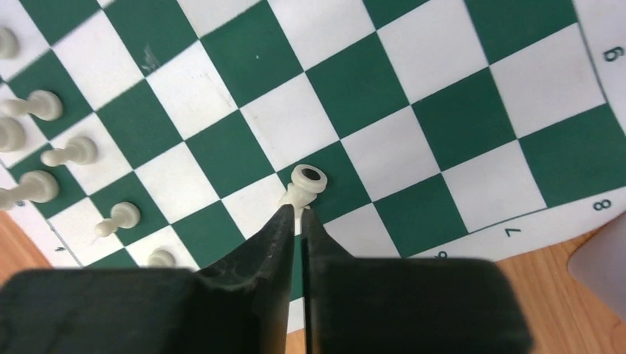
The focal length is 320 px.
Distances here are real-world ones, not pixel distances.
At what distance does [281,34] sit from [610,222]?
182 mm

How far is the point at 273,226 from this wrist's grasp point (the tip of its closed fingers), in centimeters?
3.3

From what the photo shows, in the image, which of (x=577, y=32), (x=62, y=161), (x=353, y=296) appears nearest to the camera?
(x=353, y=296)

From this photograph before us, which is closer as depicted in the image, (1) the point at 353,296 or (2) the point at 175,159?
(1) the point at 353,296

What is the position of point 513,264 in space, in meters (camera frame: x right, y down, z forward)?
(0.108, 0.047, 0.167)

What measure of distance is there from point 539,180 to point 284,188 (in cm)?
12.5

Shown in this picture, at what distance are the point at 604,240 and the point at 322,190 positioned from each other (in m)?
0.136

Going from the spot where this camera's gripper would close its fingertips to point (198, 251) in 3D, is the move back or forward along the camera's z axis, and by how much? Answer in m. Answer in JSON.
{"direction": "forward", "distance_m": 0.038}

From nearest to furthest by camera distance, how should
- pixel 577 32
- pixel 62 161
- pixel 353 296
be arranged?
pixel 353 296 → pixel 577 32 → pixel 62 161

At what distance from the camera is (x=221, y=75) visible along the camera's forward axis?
0.511 ft

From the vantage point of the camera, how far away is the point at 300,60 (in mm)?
149

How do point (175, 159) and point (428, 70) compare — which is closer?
point (428, 70)

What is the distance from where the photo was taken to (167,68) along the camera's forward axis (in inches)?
6.24

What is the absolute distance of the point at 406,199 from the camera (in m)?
0.162

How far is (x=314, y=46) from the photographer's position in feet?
0.481

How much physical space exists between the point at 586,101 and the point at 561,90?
12 millimetres

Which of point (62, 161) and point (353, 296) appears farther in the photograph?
point (62, 161)

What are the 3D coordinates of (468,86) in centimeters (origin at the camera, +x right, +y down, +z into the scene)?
(7.2, -4.0, 14.3)

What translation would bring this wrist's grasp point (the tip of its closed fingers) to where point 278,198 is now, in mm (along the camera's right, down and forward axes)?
(-11, -5, 22)

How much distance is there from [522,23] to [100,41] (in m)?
0.198

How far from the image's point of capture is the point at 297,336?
19.9cm

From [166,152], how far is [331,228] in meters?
0.099

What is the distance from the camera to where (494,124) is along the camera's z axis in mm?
146

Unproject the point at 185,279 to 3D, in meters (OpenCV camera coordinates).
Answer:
(-0.014, 0.012, 0.035)

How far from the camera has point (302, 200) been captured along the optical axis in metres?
0.158

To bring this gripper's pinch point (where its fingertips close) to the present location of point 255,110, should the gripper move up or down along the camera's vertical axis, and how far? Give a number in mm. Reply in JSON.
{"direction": "up", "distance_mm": 50}

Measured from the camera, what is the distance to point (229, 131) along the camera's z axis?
0.164 meters
